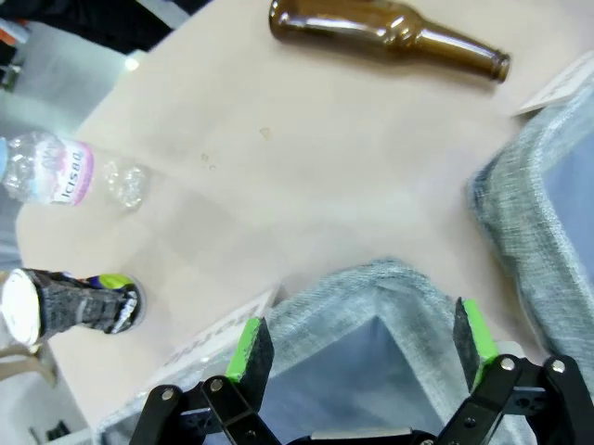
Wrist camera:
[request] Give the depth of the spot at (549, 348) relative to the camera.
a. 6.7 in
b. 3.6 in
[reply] a.
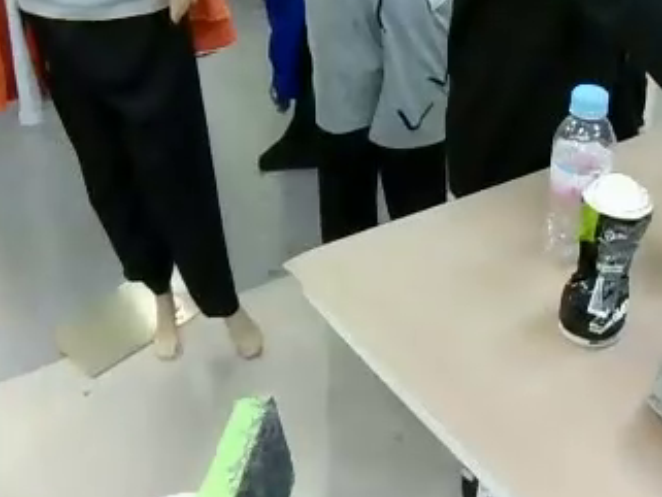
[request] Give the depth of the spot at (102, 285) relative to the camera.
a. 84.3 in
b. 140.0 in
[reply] a.
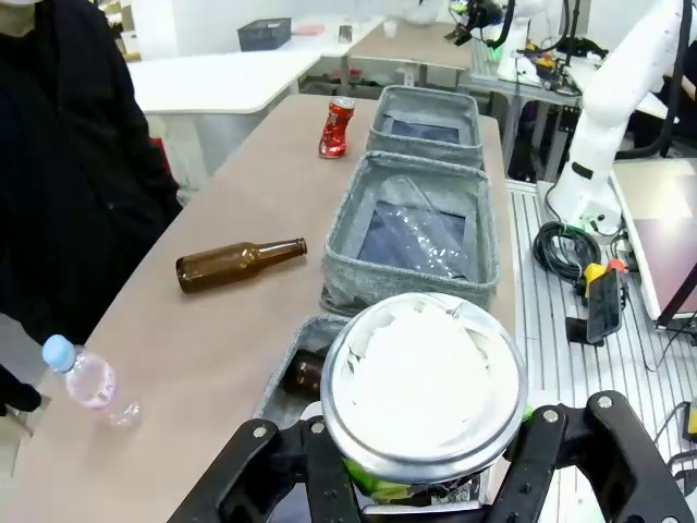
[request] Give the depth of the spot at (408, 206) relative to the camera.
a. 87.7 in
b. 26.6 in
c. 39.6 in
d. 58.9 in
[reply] b.
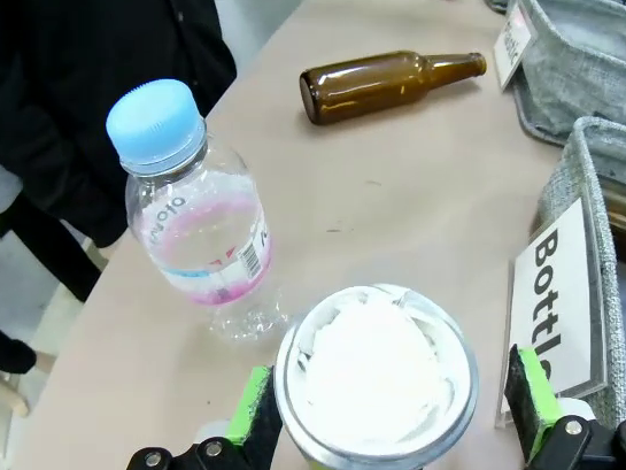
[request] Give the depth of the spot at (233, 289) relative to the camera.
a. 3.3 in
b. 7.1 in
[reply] b.
